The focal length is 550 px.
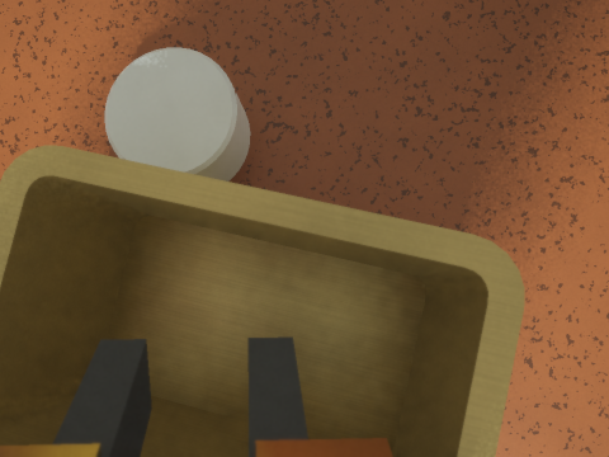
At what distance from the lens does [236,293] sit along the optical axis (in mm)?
197

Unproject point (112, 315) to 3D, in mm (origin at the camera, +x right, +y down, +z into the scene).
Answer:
(-71, 32, 197)

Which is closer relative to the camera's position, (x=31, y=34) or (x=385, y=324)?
(x=385, y=324)

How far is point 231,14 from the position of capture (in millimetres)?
211

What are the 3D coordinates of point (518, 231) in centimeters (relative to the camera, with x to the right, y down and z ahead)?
(7.5, 0.1, 19.8)

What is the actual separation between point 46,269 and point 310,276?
0.292ft

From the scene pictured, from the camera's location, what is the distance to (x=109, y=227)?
0.18 m

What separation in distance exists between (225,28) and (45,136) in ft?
0.27

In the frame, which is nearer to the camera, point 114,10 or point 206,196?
point 206,196

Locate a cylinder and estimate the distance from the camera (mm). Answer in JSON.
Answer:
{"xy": [178, 114], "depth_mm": 174}

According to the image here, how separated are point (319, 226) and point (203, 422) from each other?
0.09m

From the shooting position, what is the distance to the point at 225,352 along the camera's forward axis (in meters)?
0.20

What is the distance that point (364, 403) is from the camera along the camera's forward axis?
0.626 ft

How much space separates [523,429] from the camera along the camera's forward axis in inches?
7.51

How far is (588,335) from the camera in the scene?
0.634ft

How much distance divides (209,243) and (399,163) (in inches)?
2.95

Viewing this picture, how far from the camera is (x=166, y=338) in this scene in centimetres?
19.6

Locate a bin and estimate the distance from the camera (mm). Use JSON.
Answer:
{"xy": [220, 296], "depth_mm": 197}
